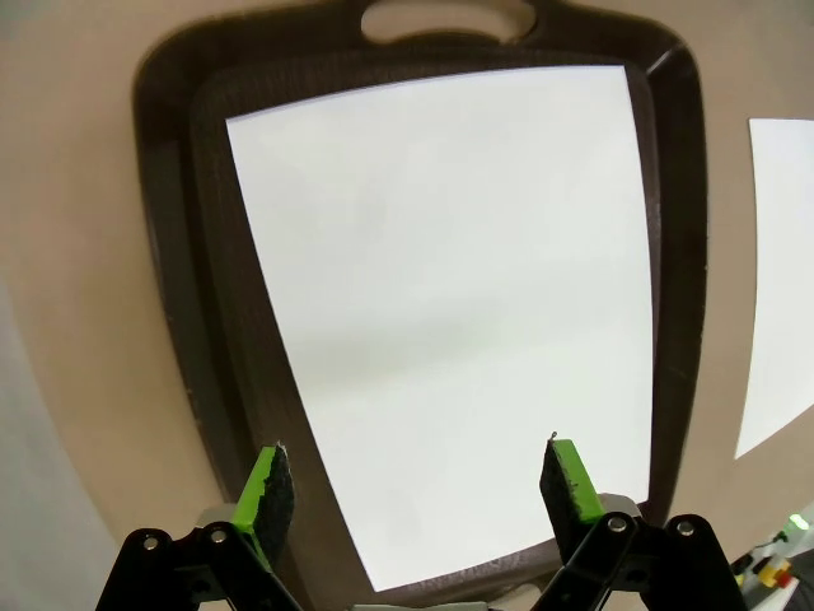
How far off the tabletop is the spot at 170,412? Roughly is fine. 0 cm
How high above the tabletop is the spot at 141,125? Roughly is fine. 3 cm
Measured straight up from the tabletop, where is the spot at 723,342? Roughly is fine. 0 cm
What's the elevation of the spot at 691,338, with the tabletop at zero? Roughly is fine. 2 cm
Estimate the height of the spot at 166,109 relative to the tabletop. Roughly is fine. 2 cm
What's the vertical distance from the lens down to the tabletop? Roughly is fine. 22 cm
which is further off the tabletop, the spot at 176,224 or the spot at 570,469 The spot at 570,469
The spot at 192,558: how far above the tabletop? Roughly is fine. 14 cm
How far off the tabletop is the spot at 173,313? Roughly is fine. 3 cm
